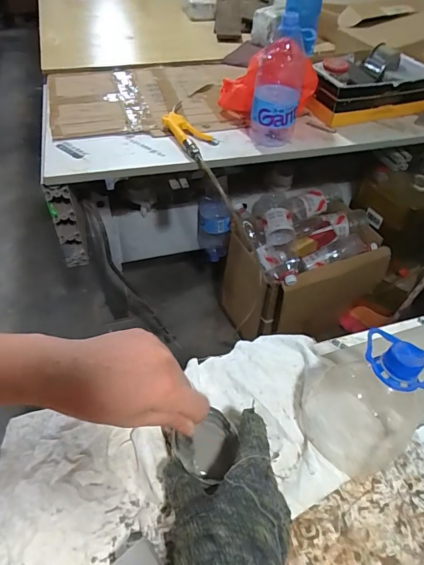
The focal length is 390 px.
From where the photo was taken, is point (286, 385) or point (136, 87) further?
point (136, 87)

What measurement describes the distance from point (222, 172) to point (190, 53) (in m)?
0.405

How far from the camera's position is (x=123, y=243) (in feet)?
4.582

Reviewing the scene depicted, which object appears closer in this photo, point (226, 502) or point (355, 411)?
point (226, 502)

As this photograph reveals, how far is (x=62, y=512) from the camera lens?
362 millimetres

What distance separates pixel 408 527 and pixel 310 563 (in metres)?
0.099

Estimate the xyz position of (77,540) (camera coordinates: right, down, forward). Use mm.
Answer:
(-117, 225, 346)

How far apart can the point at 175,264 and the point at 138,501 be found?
1.605 m

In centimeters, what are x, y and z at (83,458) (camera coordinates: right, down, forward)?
(-12.5, 17.1, 38.5)

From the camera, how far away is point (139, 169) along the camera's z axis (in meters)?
0.851

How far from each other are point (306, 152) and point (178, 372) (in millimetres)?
772

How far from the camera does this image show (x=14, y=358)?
0.273 meters

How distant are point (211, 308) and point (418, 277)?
0.855 metres

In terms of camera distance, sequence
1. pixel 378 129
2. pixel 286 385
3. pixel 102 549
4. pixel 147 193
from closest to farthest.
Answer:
pixel 102 549 < pixel 286 385 < pixel 378 129 < pixel 147 193

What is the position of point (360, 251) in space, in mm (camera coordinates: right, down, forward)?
(488, -101, 1291)

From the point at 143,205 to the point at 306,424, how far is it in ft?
3.383

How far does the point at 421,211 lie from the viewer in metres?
1.291

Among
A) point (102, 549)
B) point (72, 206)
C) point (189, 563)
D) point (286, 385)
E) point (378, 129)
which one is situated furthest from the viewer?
point (378, 129)

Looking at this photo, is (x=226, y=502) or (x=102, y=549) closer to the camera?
(x=226, y=502)

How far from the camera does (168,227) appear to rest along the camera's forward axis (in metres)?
1.391

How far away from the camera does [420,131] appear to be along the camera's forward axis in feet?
3.180

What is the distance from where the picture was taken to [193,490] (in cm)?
31.6

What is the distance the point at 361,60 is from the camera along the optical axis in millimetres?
1096
